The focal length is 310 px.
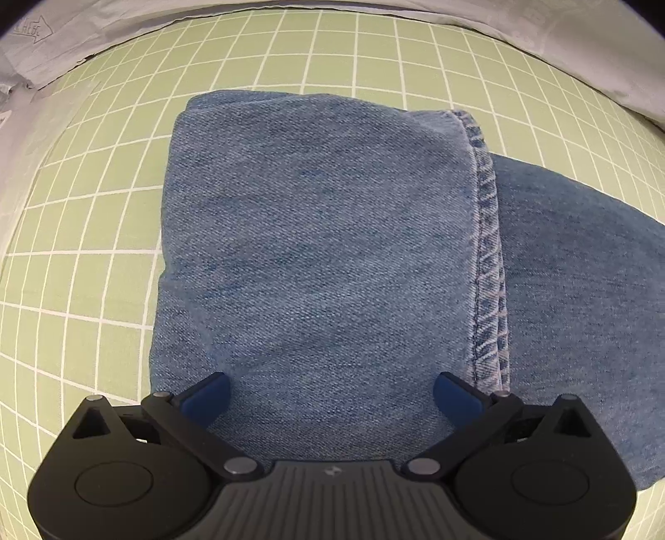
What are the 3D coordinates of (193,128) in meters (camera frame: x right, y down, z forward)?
(-0.063, -0.078, 0.115)

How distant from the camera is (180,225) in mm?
125

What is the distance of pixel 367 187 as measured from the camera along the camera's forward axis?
129 mm

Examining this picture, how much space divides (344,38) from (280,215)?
0.685 feet

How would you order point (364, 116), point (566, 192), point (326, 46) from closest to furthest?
point (364, 116) < point (566, 192) < point (326, 46)

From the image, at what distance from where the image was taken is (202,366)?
0.137 m

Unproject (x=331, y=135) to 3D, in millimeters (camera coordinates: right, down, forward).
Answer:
(0, -72, 122)

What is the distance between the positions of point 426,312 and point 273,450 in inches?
3.72

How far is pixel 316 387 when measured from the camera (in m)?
0.132

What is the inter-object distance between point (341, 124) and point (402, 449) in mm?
151

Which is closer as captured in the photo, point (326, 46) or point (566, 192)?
point (566, 192)

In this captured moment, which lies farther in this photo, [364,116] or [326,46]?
[326,46]

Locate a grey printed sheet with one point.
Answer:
[540,37]

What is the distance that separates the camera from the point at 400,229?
132 mm

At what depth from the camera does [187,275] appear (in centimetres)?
12.8

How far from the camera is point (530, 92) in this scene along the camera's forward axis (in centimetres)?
19.4

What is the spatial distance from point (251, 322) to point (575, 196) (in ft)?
0.709

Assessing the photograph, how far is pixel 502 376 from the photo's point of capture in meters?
0.140
